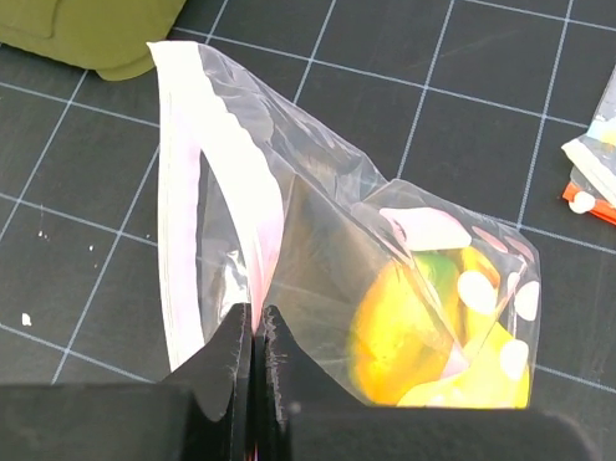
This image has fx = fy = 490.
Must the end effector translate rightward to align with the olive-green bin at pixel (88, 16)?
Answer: no
